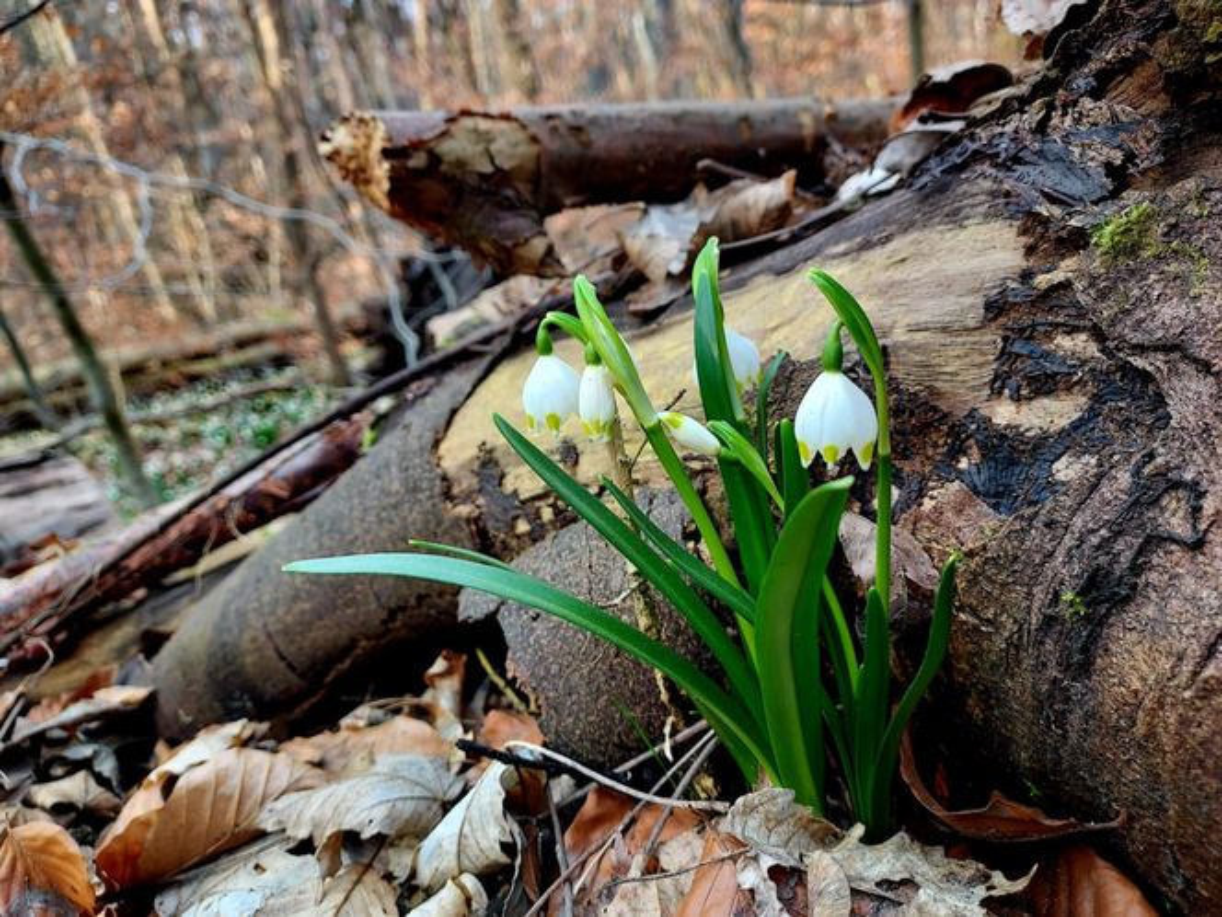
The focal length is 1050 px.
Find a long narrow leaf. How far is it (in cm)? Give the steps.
Location: (560, 610)
Edges: (295, 562), (762, 739)
Size in the image = √((762 - 295)² + (739 - 562)²) = 499 px
Physical size ≈ 11.9 cm
Distance from the camera = focal length · physical size / size in the image = 1050 · 11.9 / 499 = 25.0 cm
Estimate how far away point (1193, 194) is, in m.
0.247
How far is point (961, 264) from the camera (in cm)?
28.1
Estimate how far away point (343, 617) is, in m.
0.399
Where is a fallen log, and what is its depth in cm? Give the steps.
Location: (575, 161)
Edges: (354, 183), (884, 127)
Size in the image = √((884 - 354)² + (183 - 127)²) = 533 px
Physical size ≈ 24.2 cm
Distance from the camera = focal length · physical size / size in the image = 1050 · 24.2 / 533 = 47.7 cm
